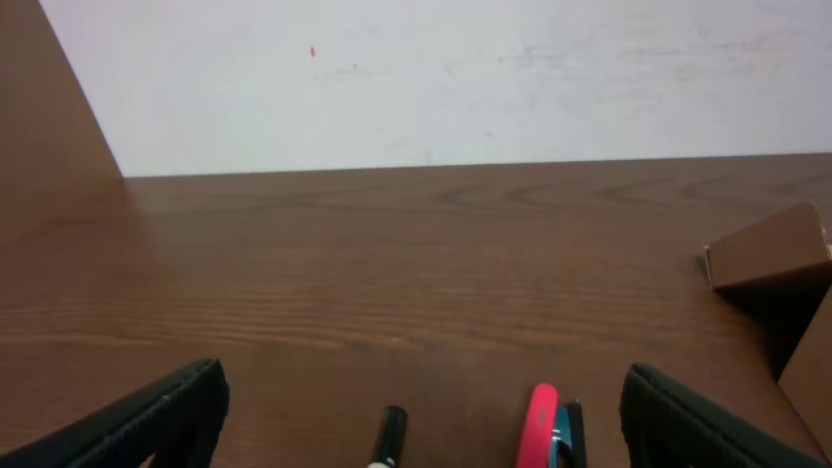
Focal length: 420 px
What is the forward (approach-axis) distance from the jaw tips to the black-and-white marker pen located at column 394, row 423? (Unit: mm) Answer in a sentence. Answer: The along-axis distance from the fingertips to the black-and-white marker pen located at column 394, row 423 works out to 109 millimetres.
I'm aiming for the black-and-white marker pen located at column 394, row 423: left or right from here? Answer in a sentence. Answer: Aligning the TCP with the black-and-white marker pen located at column 394, row 423 requires a shift to the left.
